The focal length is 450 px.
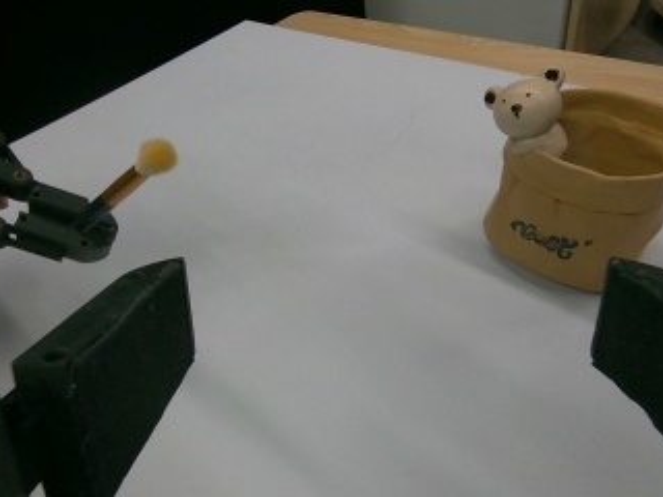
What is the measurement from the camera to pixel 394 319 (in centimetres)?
23.8

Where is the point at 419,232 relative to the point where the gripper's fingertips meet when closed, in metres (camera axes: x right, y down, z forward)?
(0.041, -0.016, 0.166)

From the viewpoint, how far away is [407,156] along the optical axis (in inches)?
13.20

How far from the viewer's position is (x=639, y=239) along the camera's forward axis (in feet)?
0.636

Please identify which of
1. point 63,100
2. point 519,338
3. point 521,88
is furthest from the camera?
point 63,100

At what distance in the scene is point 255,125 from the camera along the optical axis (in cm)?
41.4

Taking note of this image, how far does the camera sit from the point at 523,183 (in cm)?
20.4

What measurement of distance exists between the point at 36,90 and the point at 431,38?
1.098 meters

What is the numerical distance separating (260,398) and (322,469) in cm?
4.8

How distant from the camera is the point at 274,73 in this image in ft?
1.595

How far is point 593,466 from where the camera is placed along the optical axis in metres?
0.171

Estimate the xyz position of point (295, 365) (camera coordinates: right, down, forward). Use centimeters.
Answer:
(-1.8, 6.0, 23.2)

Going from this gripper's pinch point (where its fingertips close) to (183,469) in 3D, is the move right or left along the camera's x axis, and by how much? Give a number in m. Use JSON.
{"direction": "left", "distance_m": 0.081}

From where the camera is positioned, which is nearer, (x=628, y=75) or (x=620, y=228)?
(x=620, y=228)

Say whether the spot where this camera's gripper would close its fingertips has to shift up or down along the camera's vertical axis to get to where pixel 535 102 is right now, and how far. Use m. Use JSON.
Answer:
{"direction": "up", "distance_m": 0.066}

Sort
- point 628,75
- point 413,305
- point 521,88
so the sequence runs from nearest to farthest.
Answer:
point 521,88 → point 413,305 → point 628,75

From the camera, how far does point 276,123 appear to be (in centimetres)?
41.0

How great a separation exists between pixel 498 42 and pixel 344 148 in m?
0.248

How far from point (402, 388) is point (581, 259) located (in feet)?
0.338

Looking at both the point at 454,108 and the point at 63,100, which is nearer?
the point at 454,108

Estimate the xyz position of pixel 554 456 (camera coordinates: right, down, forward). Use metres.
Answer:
(0.090, 0.084, 0.176)

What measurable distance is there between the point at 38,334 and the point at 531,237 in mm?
295

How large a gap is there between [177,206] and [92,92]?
3.724 feet

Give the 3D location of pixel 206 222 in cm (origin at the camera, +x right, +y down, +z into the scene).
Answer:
(-9.0, -1.9, 33.0)

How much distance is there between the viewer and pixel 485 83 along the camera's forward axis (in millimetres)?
383

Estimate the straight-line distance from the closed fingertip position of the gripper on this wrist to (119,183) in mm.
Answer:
120

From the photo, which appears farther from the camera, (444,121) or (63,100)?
(63,100)
